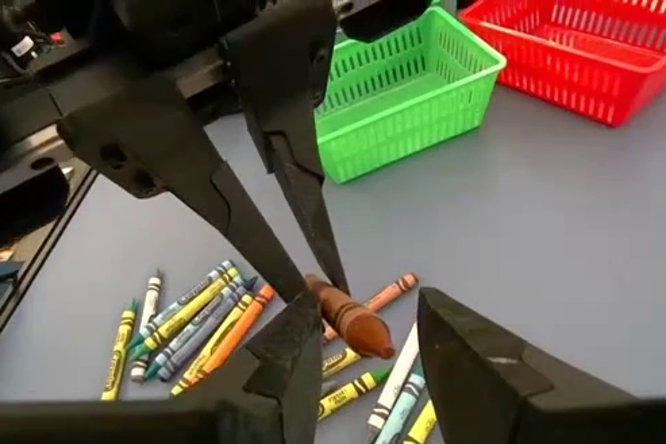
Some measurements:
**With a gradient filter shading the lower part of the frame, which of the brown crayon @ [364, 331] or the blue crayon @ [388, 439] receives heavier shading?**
The blue crayon

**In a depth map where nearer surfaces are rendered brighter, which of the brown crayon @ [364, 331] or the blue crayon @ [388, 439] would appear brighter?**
The brown crayon

